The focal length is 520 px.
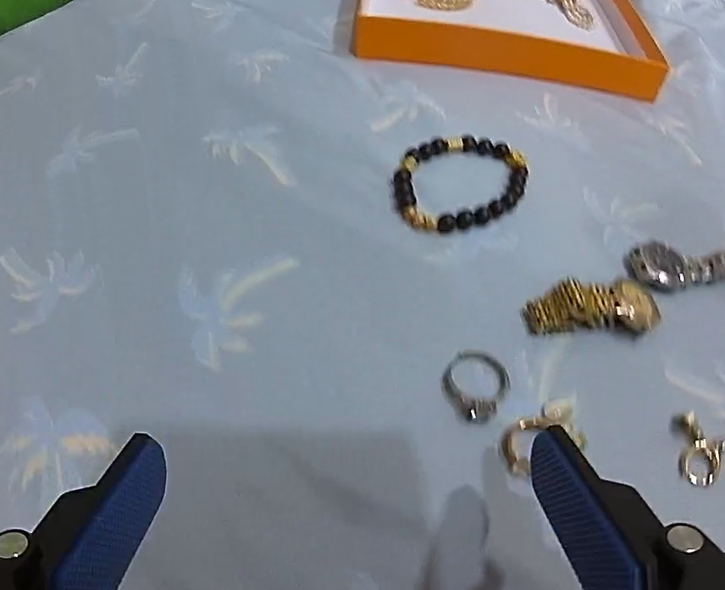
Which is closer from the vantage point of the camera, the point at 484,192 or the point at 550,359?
the point at 550,359

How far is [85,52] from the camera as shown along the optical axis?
0.30m

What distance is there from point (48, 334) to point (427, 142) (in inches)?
7.29

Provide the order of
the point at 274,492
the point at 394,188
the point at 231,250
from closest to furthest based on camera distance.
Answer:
1. the point at 274,492
2. the point at 231,250
3. the point at 394,188

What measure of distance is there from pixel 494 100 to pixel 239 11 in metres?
0.20

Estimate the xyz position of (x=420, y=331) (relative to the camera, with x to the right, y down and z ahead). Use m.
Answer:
(0.019, 0.012, 0.171)

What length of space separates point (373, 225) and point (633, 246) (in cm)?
11.4

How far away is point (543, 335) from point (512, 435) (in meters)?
0.04

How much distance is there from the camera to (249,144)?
23.3 centimetres

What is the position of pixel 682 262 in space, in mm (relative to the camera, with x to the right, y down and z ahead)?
(136, -13, 191)

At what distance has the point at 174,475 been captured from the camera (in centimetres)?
13.4

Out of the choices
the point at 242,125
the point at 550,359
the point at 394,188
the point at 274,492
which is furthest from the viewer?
the point at 242,125

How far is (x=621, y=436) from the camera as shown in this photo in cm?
14.8

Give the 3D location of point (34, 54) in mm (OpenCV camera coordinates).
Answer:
(-246, -181, 306)

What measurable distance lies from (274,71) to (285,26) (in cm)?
6.9

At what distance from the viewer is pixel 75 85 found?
10.73 inches

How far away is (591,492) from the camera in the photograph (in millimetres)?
86

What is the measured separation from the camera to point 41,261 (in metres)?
0.18

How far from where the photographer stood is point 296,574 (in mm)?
120

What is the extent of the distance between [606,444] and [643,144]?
0.20m

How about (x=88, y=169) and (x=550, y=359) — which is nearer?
(x=550, y=359)

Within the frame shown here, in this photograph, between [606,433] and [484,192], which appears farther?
[484,192]

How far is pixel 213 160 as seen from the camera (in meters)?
0.23
